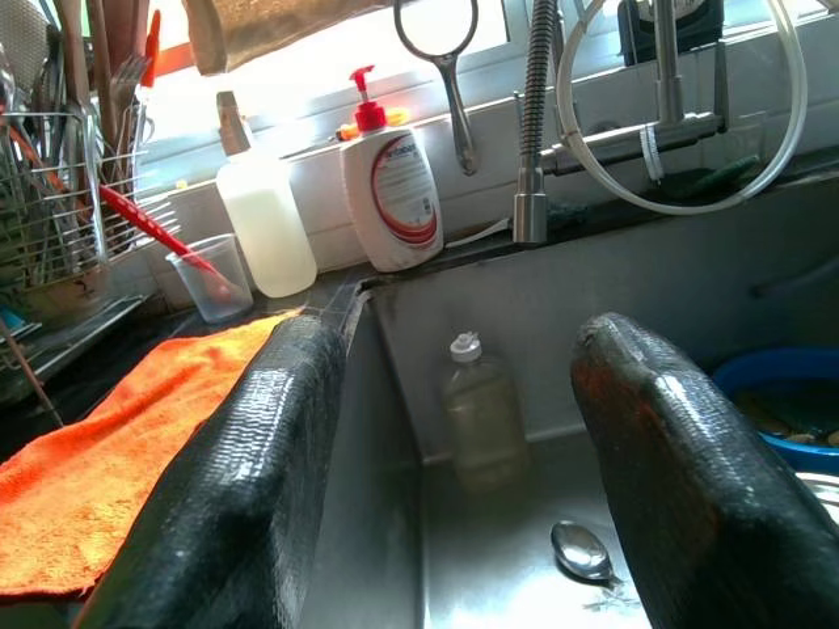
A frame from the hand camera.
Any idea how wide the spoon @ 582,551 is?
a: 4 centimetres
b: 7 centimetres
a
What is the depth value of the spoon @ 582,551?
a: 44 centimetres
b: 74 centimetres
a
Please tell me how long the spoon @ 582,551 is.
a: 6 centimetres
b: 3 centimetres
a
